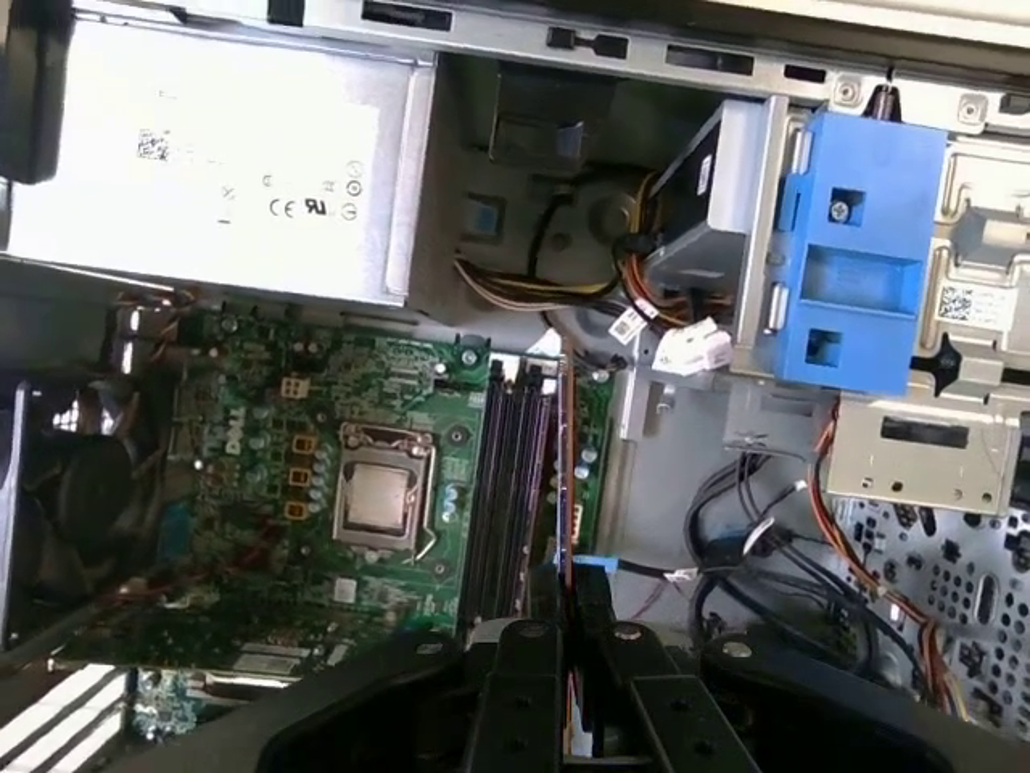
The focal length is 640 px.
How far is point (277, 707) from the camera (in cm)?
8.8
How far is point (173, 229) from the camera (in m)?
0.201
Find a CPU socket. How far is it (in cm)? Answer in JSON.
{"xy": [388, 466], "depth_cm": 34.5}
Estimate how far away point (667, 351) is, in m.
0.245
